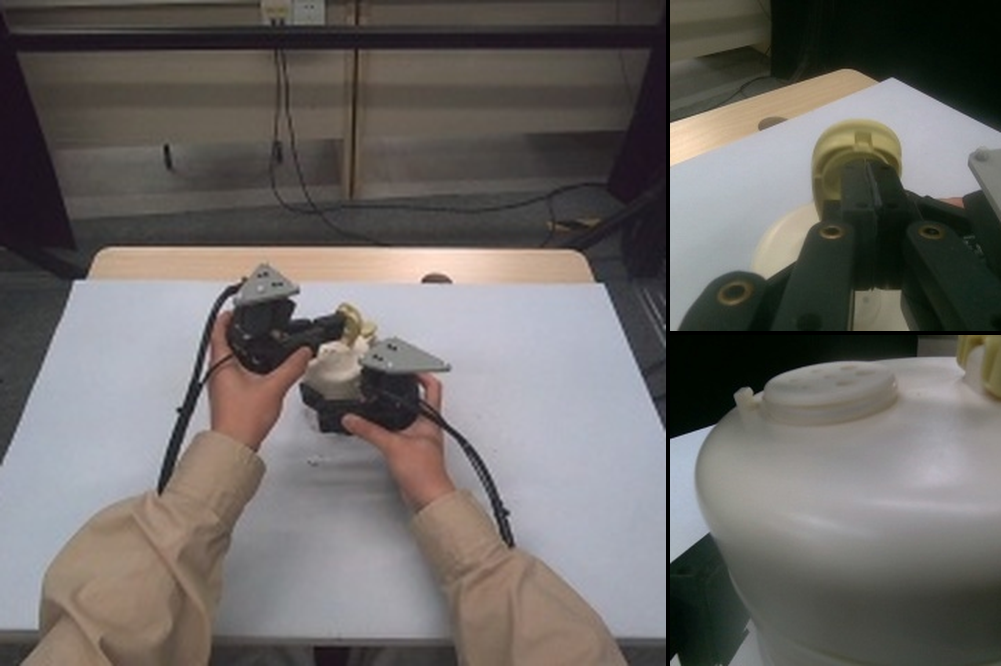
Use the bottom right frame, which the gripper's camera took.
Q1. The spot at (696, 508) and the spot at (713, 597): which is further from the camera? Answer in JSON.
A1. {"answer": "spot at (696, 508)"}

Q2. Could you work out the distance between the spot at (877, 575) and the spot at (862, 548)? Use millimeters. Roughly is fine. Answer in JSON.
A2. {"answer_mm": 5}

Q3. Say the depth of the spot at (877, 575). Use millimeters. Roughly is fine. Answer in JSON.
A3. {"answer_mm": 45}

